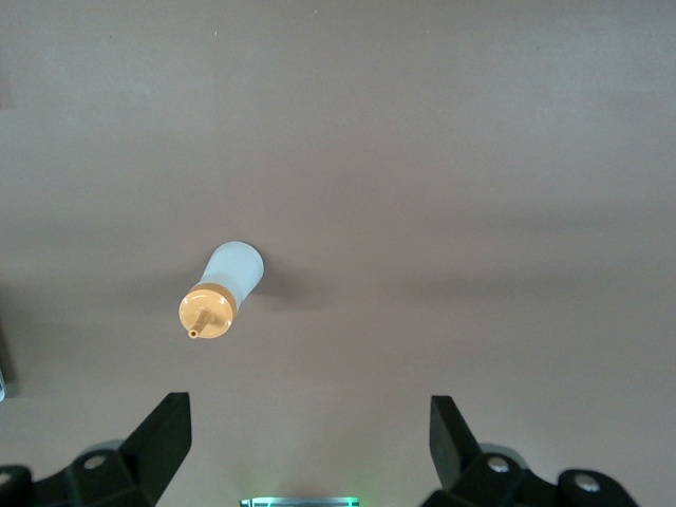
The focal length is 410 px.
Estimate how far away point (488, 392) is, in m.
0.615
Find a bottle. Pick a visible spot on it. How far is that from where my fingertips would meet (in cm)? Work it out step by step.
Where the fingertips would meet: pixel (313, 404), depth ~ 16.4 cm
Bottle: pixel (207, 312), depth ~ 39.7 cm
Forward = object depth - fingertip depth = 39.7 - 16.4 = 23.3 cm
Right of the fingertips ~ -11.9 cm
Down from the fingertips ~ -0.5 cm
Total distance = sqrt(forward**2 + right**2 + down**2) = sqrt(23.3**2 + (-11.9)**2 + (-0.5)**2) = 26.2 cm
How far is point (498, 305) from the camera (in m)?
0.574
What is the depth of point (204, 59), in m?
0.480
